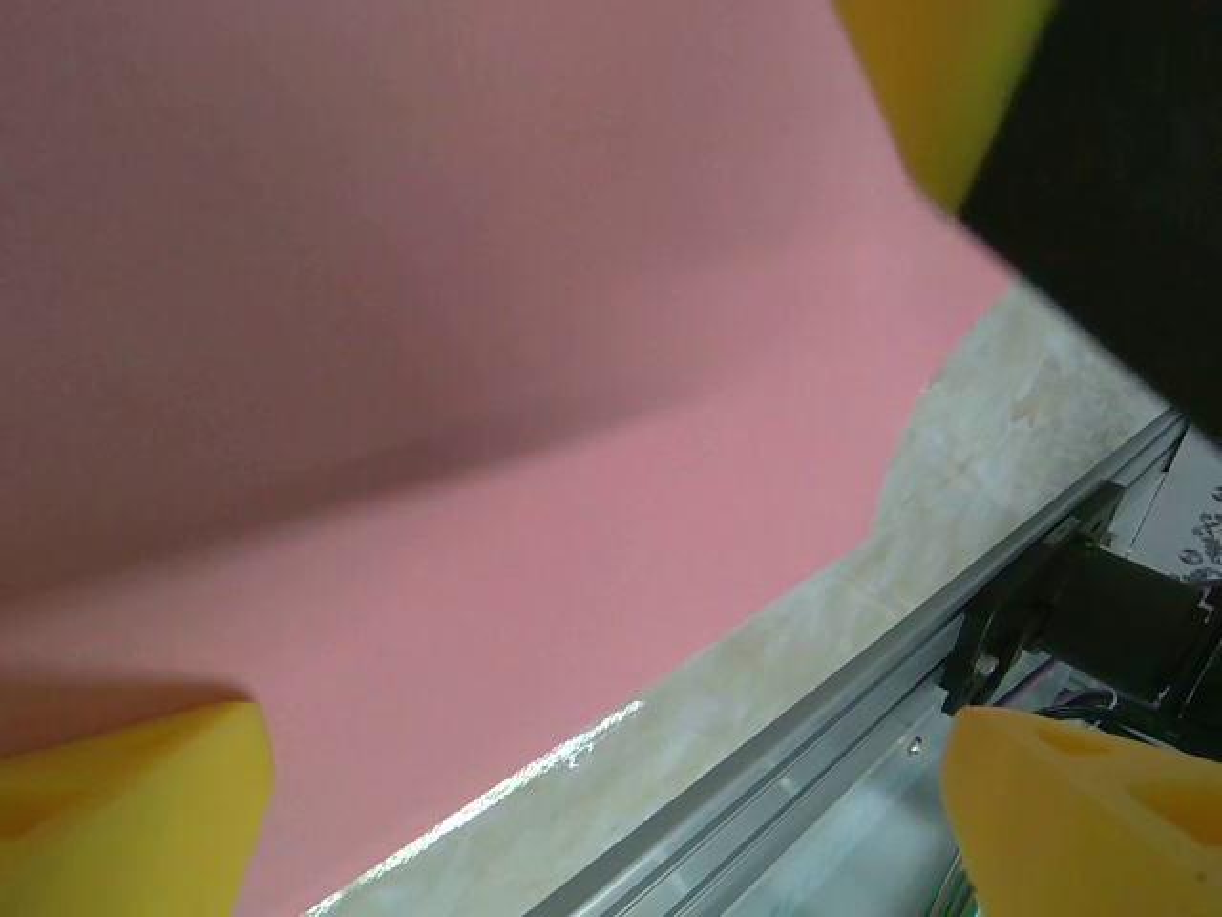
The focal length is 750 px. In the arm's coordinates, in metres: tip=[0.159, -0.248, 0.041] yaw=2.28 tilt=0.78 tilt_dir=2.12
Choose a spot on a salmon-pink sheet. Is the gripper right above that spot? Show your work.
Salmon-pink sheet: at (464, 344)
Where the gripper would land: (465, 619)
Offset right in the picture ≈ 0.005 m
Offset up in the picture ≈ 0.042 m
Picture right, in the arm's axes = (cos(yaw), sin(yaw)) = (cos(2.28), sin(2.28)) = (-0.651, 0.759)
Picture up, in the arm's axes = (-sin(yaw), cos(yaw)) = (-0.759, -0.651)
Move = offset right × picture right + offset up × picture up = 0.005 × (-0.651, 0.759) + 0.042 × (-0.759, -0.651) = (-0.035, -0.024) m
New position = tip + move = (0.159, -0.248) + (-0.035, -0.024) = (0.124, -0.272) m
Distance to move = √((-0.035)² + (-0.024)²) = 0.042 m
Lined up (within 0.02 m)? 0.042 ≥ 0.02, so no
